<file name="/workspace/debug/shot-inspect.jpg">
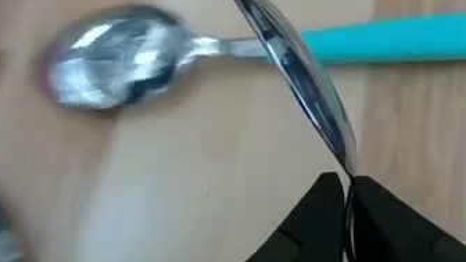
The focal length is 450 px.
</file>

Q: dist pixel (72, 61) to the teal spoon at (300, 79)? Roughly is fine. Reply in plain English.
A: Just about 0.09 m.
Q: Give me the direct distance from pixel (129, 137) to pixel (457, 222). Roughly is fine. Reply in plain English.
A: Roughly 0.12 m in a straight line.
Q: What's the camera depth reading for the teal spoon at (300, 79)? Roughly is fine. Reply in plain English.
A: 0.11 m, roughly.
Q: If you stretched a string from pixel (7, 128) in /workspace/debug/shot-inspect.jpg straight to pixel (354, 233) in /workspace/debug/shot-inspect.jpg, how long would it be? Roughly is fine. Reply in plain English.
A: ~0.13 m
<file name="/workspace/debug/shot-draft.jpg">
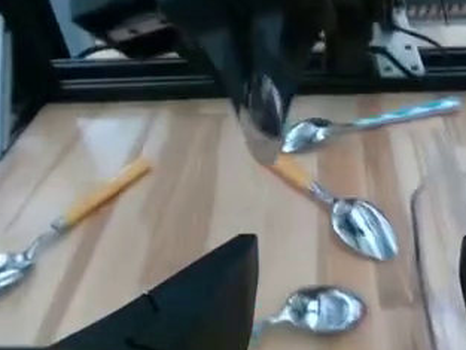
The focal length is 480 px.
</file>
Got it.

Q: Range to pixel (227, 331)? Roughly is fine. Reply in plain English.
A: About 0.08 m.
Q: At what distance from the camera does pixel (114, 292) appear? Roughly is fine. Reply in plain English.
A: It's roughly 0.37 m from the lens.
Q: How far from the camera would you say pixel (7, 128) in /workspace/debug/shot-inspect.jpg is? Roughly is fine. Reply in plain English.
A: Roughly 0.16 m from the viewpoint.
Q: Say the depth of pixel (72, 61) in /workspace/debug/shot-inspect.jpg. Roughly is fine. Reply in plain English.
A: Its depth is about 0.17 m.
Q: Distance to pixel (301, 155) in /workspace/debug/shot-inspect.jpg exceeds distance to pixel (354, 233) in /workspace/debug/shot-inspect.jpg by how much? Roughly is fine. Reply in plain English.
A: 0.07 m.
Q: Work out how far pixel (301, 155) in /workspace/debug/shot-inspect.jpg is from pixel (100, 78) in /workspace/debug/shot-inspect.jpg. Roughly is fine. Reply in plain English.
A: That's roughly 0.08 m.
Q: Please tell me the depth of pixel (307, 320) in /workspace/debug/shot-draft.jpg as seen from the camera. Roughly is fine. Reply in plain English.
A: Its depth is about 0.32 m.
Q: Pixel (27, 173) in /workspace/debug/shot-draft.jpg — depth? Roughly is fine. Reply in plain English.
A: It's roughly 0.51 m from the lens.
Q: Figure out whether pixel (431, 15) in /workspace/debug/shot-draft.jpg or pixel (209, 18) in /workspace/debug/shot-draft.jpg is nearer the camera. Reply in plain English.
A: pixel (209, 18) in /workspace/debug/shot-draft.jpg
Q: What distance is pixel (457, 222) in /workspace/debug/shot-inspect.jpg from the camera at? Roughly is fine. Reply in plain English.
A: 0.16 m from the camera.
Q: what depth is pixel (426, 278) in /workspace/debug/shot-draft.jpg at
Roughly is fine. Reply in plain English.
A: It's roughly 0.33 m from the lens.
